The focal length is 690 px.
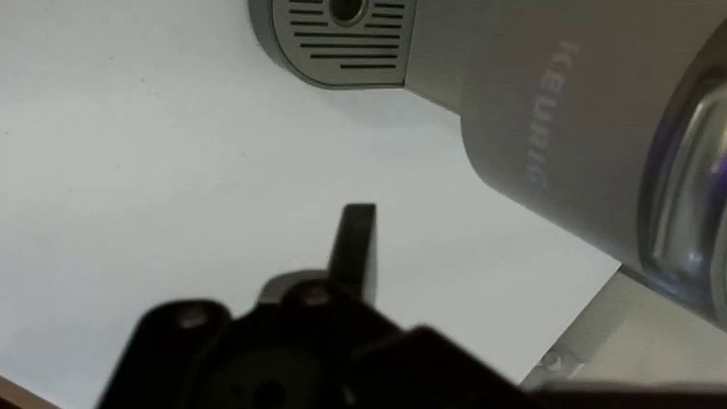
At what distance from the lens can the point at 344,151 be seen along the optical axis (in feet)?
1.656

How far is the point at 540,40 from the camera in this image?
235 mm

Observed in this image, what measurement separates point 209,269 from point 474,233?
0.804ft

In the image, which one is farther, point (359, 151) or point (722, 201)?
point (359, 151)

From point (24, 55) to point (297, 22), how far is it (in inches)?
5.63

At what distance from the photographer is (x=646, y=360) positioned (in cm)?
111.5

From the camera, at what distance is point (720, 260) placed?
0.189m

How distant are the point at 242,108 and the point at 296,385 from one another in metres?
0.347

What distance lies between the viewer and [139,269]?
0.456 meters

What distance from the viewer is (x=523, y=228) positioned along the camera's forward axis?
2.150 feet

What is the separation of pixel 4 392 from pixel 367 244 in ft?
1.370

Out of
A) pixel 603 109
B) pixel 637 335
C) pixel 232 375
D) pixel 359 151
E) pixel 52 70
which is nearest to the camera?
pixel 232 375

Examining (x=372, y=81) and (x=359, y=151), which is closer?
(x=372, y=81)

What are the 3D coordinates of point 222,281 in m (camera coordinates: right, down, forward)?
(-0.095, 0.052, 0.495)

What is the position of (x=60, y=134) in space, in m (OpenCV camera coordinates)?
(-0.163, -0.039, 0.396)

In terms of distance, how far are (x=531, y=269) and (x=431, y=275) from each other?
0.131m

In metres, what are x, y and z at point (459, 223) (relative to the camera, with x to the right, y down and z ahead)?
(0.085, 0.017, 0.606)

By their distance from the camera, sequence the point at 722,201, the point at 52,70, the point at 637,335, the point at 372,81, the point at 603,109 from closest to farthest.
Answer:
the point at 722,201 → the point at 603,109 → the point at 52,70 → the point at 372,81 → the point at 637,335

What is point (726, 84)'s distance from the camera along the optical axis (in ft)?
0.581

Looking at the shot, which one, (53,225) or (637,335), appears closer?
(53,225)

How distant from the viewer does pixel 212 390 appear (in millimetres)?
104

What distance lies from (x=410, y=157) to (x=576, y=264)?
286 mm

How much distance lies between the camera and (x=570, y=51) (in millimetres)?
222
